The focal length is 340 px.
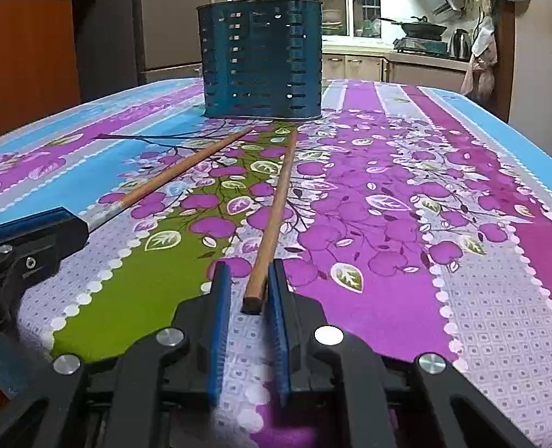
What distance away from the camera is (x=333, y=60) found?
2.894 metres

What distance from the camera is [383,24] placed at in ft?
9.874

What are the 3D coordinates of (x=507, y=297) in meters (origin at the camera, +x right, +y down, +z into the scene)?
(0.101, 0.034, 0.118)

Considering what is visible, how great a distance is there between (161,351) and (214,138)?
26.5 cm

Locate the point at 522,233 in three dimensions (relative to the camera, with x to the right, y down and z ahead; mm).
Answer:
(146, 9, 159)

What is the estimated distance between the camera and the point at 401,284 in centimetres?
13.3

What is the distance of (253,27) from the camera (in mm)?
317

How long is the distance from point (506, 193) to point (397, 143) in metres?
0.122

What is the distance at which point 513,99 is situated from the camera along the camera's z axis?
115.3 cm

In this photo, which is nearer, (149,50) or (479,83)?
(149,50)

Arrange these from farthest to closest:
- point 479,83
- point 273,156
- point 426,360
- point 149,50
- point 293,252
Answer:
point 479,83 > point 149,50 > point 273,156 > point 293,252 > point 426,360

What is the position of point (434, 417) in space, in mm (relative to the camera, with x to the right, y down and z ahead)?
(34, 41, 57)

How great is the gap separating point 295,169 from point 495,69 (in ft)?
4.980

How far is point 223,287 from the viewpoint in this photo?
0.105 meters

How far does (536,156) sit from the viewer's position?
0.921ft

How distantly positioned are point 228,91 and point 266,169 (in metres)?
0.176

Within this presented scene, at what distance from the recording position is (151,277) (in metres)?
0.137

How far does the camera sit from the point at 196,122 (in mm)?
370

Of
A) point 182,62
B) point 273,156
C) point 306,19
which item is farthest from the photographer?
point 182,62

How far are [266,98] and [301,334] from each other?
32.2 centimetres

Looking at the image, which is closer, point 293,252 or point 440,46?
point 293,252

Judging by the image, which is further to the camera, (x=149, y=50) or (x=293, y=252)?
(x=149, y=50)

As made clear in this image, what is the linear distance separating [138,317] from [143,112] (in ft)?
1.329
